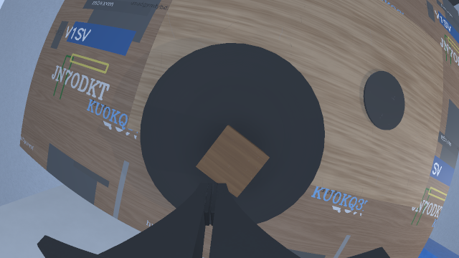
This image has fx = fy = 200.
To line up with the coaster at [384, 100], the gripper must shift right.
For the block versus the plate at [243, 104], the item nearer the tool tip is the block.
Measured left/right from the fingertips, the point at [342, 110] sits 17.8 centimetres to the right.
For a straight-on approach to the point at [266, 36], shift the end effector 6.3 centimetres to the right and 11.5 centimetres up.
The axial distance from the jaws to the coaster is 17.4 centimetres.
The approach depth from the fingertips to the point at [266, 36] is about 20.6 centimetres.
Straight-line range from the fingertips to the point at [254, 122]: 17.8 centimetres.
